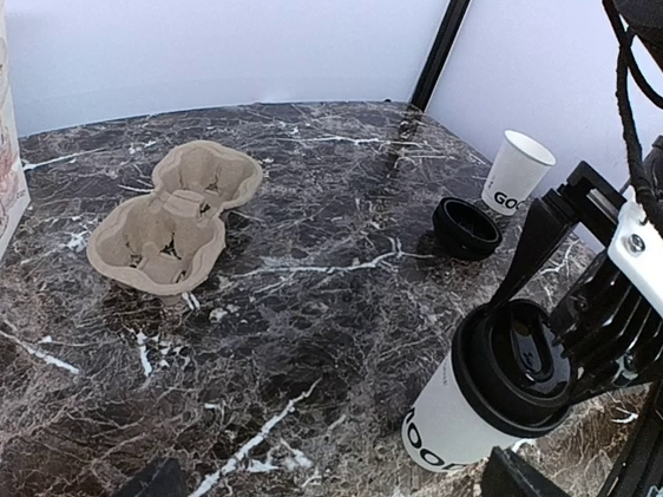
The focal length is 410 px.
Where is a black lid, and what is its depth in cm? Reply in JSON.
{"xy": [466, 231], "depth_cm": 43.9}
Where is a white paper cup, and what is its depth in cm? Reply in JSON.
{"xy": [523, 161], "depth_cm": 50.9}
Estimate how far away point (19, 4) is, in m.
0.326
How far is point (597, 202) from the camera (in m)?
0.156
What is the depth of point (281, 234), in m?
0.414
